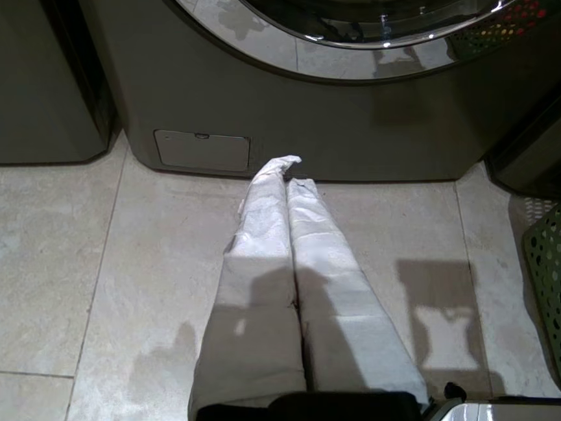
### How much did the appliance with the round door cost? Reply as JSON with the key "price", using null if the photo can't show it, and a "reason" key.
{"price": null, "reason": "The photo doesn't show what the appliance cost."}

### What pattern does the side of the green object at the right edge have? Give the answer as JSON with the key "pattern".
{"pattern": "rows of small holes"}

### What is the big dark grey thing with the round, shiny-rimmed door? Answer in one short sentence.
It is a front-loading laundry machine.

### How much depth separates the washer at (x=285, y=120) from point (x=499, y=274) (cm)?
Point (x=499, y=274) is farther from the camera than the washer at (x=285, y=120) by 14.1cm.

